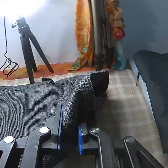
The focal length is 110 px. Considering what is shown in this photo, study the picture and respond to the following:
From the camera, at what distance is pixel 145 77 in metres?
0.24

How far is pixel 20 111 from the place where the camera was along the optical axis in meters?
0.24

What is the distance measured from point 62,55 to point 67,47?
40 millimetres

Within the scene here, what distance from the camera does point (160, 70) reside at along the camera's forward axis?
236 millimetres

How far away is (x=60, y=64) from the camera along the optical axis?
41.4 centimetres

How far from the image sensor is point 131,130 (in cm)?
20.8

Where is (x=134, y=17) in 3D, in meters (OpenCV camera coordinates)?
(0.168, -0.204, 0.300)

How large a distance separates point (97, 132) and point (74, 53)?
349 millimetres

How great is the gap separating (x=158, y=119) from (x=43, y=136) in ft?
0.63

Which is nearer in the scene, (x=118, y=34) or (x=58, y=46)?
(x=118, y=34)

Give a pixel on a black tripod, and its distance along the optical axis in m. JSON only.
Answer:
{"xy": [28, 53], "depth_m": 0.286}

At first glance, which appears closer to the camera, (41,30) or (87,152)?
(87,152)

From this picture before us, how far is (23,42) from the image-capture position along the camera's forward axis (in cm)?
26.4

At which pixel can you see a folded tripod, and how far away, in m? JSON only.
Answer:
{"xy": [97, 23], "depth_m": 0.257}

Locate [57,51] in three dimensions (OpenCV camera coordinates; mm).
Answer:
(-91, -114, 388)

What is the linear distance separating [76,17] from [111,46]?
13.2cm

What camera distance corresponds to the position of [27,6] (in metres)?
0.25

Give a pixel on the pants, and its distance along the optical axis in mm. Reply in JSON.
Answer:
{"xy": [82, 98], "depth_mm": 110}

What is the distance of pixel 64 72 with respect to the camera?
0.38 m
